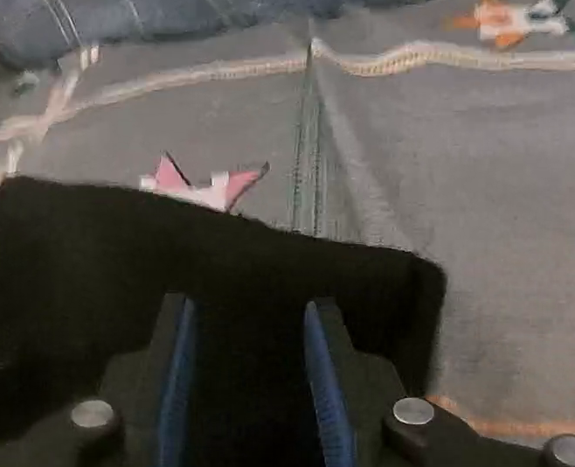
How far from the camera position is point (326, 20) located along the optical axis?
14.77 inches

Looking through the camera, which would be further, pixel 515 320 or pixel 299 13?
pixel 299 13

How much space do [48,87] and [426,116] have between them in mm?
362

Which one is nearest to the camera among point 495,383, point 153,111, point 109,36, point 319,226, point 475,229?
point 495,383

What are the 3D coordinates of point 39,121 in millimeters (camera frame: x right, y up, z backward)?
(-208, 90, -407)

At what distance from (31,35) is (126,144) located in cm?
27.2

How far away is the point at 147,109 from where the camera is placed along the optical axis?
358mm

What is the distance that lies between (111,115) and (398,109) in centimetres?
21.5

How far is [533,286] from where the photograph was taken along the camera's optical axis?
0.612ft

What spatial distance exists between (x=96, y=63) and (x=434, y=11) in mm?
304

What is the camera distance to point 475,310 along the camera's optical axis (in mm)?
188

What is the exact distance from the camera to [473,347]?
180 millimetres

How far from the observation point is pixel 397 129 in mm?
261

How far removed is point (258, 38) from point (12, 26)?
0.298 meters

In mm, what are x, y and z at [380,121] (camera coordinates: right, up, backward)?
(48, 56, -268)

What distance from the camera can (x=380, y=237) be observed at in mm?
222

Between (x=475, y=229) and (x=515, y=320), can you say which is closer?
(x=515, y=320)

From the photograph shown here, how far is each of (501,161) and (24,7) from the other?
0.486 metres

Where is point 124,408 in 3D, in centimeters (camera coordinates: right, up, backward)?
(-2.6, -3.0, -8.2)

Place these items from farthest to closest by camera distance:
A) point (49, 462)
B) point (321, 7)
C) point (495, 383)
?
1. point (321, 7)
2. point (495, 383)
3. point (49, 462)

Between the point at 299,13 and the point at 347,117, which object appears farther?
the point at 299,13

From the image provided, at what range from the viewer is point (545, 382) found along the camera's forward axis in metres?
0.163

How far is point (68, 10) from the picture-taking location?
46.4cm
